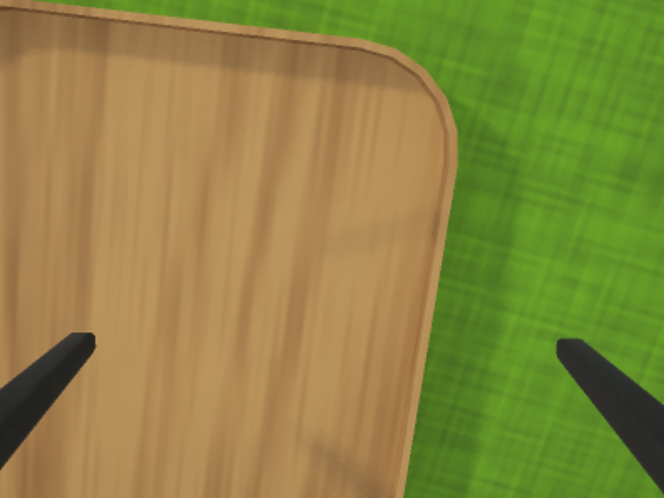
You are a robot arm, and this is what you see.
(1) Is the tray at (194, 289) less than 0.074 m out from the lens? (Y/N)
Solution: N.
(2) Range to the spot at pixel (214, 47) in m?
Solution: Approx. 0.167 m.
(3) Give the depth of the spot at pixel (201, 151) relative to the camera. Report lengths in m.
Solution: Approx. 0.173 m.
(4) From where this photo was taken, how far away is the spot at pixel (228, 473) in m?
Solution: Approx. 0.195 m.
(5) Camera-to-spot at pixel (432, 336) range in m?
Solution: Approx. 0.188 m.
